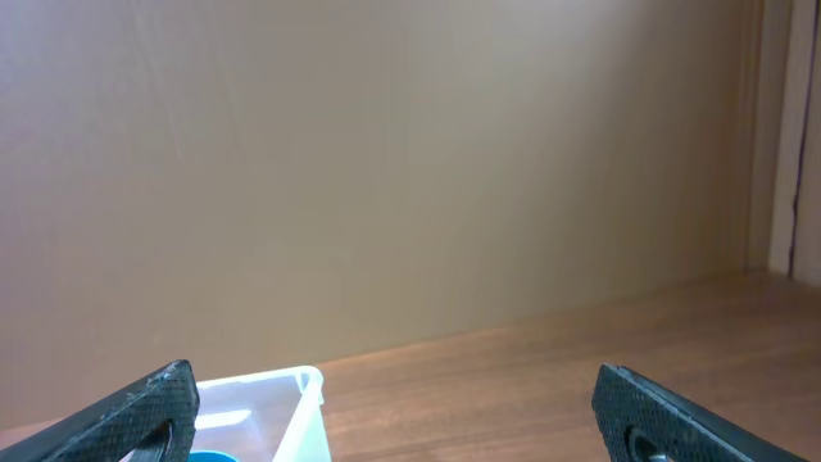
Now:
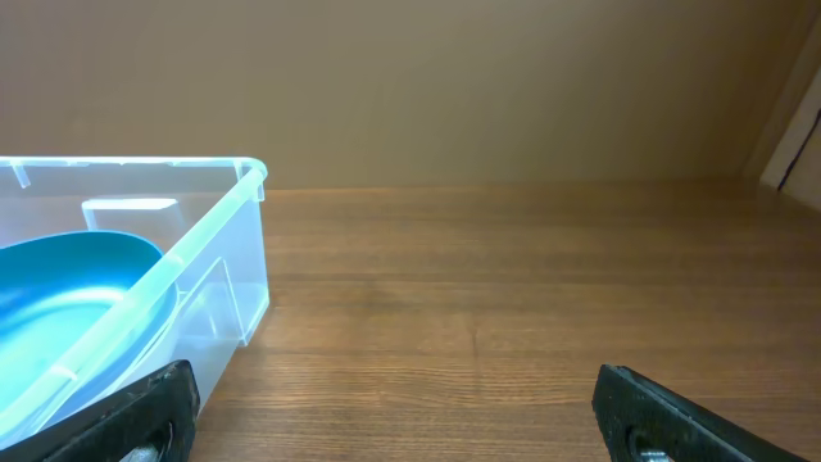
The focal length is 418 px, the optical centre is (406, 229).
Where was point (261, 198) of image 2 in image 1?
[321, 402]
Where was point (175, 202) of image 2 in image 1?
[249, 412]
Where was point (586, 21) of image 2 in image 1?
[560, 176]
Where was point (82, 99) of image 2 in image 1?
[158, 317]
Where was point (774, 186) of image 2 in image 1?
[784, 272]
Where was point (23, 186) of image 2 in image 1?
hidden
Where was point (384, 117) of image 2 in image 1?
[408, 284]
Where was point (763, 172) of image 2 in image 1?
[769, 258]
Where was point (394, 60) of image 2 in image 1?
[408, 238]
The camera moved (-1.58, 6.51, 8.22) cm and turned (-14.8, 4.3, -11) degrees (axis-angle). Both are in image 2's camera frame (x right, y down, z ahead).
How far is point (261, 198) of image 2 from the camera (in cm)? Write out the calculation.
Match in image 1: (321, 402)
Lens distortion: small
Without the rotation = (321, 402) rotated by (14.8, -4.3, 11) degrees = (274, 267)
Parallax in y = 267 - 198 = 69 px
Pixels from centre = 267 - 229 = 38 px
Depth = (focal length * move down - pixels from centre * move ahead) / parallax = (418 * 6.51 - 38 * 8.22) / 69 = (2721.18 - 312.36) / 69 = 2408.82 / 69 = 34.9 cm
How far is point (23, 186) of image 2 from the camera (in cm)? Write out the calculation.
Match in image 1: hidden, so can't triangulate
Depth ≈ 37.8 cm
